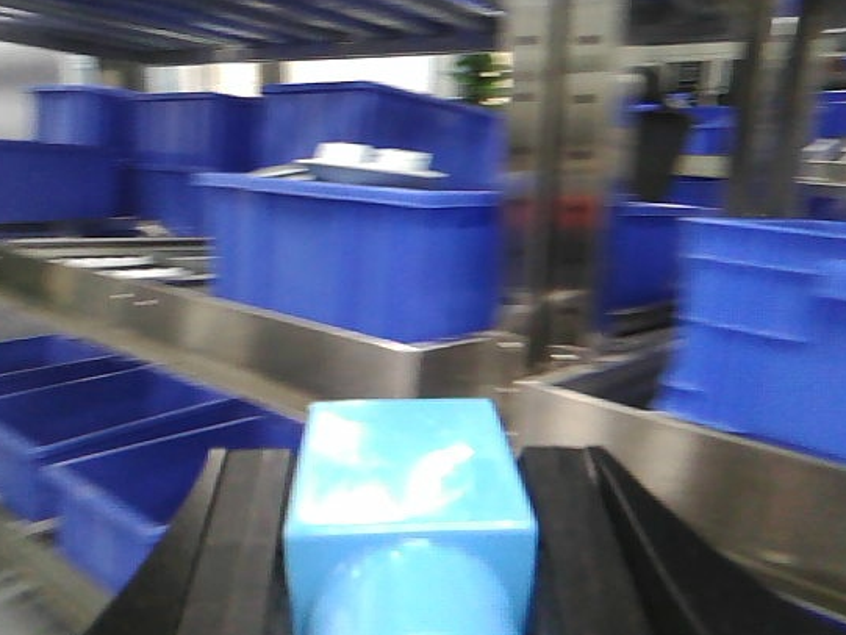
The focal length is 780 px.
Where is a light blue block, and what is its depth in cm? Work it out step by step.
Pixel: (407, 501)
Edge pixels: (283, 547), (537, 547)
Size in pixels = 537 − 283 = 254 px
Physical size ≈ 3.1 cm
Depth = focal length × physical size ÷ size in pixels = 780 × 3.1 ÷ 254 = 9.5 cm
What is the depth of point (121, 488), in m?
1.388
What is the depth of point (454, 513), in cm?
9.8
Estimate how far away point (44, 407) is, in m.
1.763
